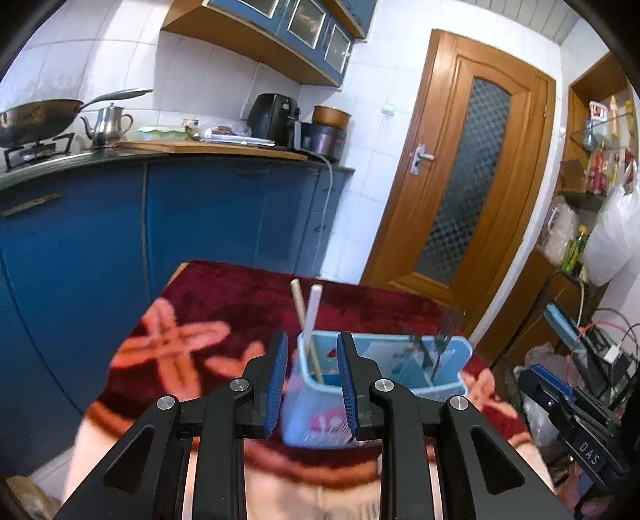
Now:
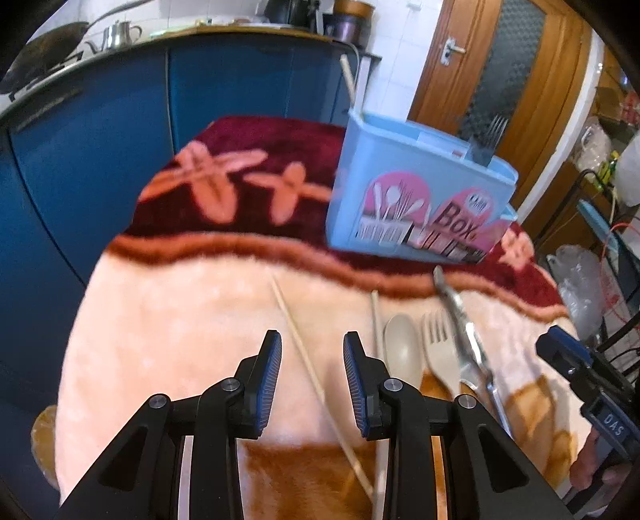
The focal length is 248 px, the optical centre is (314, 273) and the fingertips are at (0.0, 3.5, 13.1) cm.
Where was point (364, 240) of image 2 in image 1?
[312, 441]
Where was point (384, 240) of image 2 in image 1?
[331, 440]
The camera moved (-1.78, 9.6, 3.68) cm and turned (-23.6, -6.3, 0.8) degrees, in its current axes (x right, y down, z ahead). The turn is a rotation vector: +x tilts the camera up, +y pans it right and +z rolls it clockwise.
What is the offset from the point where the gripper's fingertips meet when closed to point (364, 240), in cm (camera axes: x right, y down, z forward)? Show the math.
In image 1: (312, 441)
Lens distortion: too large to triangulate
Estimated depth ≈ 20.5 cm
Right of the camera = (x − centre x) × depth ÷ focal length = (364 − 314) × 20.5 ÷ 248 = 4.1 cm
Down from the camera = (y − centre y) × depth ÷ focal length = (240 − 273) × 20.5 ÷ 248 = -2.7 cm
Offset = (right, down, depth) − fingertips = (4.1, -2.7, 20.5) − (0.0, 3.5, 13.1) = (4.1, -6.2, 7.4) cm
If I closed now, would that point be between the fingertips? no
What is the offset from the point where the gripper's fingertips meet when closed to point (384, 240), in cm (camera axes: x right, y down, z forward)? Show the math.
In image 1: (331, 440)
Lens distortion: too large to triangulate
Estimated depth ≈ 20.2 cm
Right of the camera ≈ 5.9 cm
Down from the camera ≈ -2.8 cm
Offset = (right, down, depth) − fingertips = (5.9, -2.8, 20.2) − (0.0, 3.5, 13.1) = (5.9, -6.3, 7.1) cm
If I closed now, would that point be between the fingertips? no
